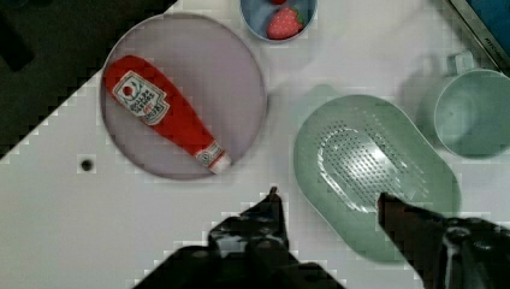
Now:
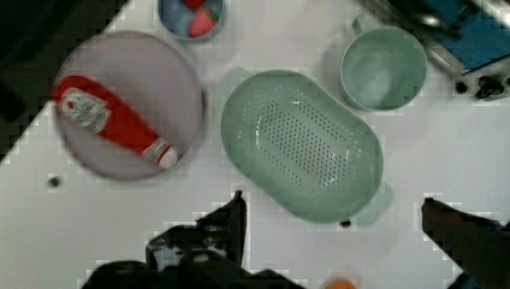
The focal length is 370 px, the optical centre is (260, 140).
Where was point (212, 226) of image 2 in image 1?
on the gripper
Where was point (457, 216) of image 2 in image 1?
on the gripper
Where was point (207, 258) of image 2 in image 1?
on the gripper
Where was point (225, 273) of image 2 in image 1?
on the gripper
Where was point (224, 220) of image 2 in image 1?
on the gripper
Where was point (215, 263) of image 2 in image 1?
on the gripper
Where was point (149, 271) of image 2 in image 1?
on the gripper
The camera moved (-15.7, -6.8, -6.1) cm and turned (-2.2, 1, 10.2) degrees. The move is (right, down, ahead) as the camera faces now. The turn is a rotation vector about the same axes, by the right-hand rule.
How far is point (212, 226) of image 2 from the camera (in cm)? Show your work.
Match in image 1: it moves with the camera, so can't triangulate
Estimated depth ≈ 12.3 cm
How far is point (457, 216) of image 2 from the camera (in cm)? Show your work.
Match in image 1: it moves with the camera, so can't triangulate
Estimated depth ≈ 14.5 cm
